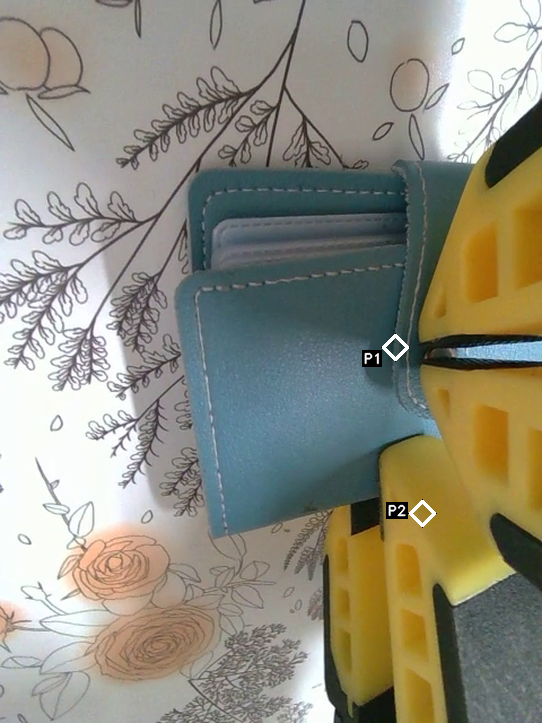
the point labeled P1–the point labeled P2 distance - 1.4in
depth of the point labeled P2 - 3.6in
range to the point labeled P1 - 3.7in
